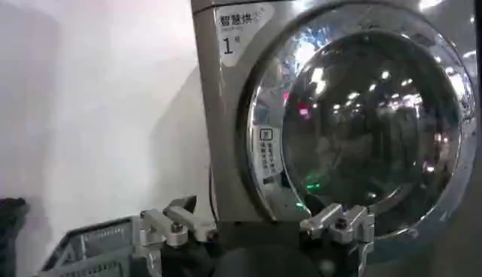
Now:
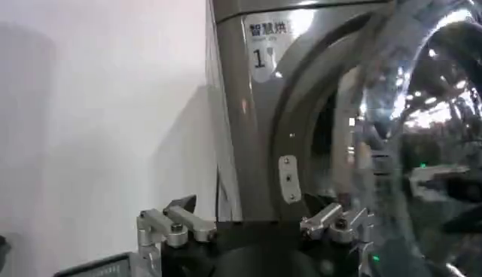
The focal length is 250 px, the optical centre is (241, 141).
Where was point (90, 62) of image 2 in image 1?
[92, 42]
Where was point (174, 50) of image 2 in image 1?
[171, 31]
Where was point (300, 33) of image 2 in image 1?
[263, 23]
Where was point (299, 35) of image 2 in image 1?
[262, 25]
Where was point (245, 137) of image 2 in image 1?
[216, 113]
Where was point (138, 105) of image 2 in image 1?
[137, 84]
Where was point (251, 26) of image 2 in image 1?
[222, 17]
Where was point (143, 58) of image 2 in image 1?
[141, 38]
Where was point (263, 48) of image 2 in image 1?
[232, 37]
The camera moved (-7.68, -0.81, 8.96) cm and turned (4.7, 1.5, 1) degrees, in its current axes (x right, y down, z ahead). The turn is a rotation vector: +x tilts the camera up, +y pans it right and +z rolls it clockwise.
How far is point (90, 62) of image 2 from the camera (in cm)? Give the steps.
In image 1: (92, 42)
Lens distortion: small
Corrected for the turn = (92, 42) rotated by (-4.7, -1.5, -1) degrees = (86, 66)
Shift in x = 86 - 90 = -4 px, too small to triangulate
Depth by eye ≈ 116.4 cm
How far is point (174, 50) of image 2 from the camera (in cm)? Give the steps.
In image 1: (171, 31)
Lens distortion: small
Corrected for the turn = (171, 31) rotated by (-4.7, -1.5, -1) degrees = (165, 55)
Shift in x = 165 - 174 = -9 px, too small to triangulate
Depth by eye ≈ 126.4 cm
